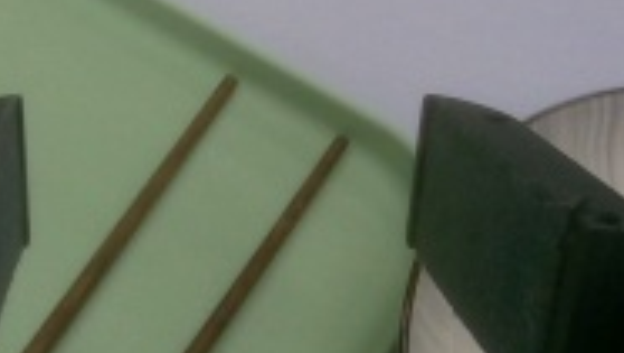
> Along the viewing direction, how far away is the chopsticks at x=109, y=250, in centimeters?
19.5 centimeters.
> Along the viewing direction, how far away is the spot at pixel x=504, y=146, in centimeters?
9.2 centimeters.
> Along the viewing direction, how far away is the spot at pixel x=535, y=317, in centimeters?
8.4 centimeters.
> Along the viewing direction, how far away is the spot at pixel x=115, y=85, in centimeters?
22.5 centimeters.
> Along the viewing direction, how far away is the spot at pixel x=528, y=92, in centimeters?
24.8 centimeters.
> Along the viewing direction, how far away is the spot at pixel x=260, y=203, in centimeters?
21.0 centimeters.
